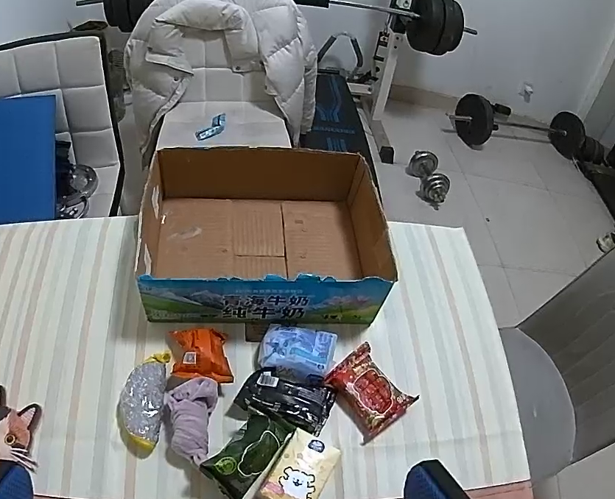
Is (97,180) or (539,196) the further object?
(539,196)

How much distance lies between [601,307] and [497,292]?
80.1 centimetres

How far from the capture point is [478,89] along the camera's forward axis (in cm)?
246.9

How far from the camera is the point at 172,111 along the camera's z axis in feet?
4.630

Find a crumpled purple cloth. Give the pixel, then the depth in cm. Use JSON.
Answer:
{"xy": [189, 420], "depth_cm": 47.6}

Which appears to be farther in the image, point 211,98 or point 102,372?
point 211,98

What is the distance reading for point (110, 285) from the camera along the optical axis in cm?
62.4

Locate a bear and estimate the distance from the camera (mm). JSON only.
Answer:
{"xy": [300, 473], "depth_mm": 461}

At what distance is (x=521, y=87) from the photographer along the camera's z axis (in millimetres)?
2459

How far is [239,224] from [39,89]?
768 mm

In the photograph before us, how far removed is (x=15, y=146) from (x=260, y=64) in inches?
31.20

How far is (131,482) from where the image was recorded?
0.453 m

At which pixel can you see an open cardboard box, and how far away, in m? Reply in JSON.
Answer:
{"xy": [263, 232], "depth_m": 0.725}

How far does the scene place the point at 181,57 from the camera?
132.3cm

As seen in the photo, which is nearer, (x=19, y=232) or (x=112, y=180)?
(x=19, y=232)

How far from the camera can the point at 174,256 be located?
667mm

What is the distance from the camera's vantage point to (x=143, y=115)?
143.5cm

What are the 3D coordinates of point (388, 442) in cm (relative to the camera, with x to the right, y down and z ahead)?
(11.3, 24.5, 54.7)

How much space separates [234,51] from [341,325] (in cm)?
106.9

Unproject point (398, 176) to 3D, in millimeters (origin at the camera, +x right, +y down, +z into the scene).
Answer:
(418, -340, 2033)

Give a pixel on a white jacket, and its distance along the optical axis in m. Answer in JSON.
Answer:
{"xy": [243, 47], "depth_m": 1.344}

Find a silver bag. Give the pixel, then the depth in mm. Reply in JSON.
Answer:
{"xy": [141, 405], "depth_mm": 488}
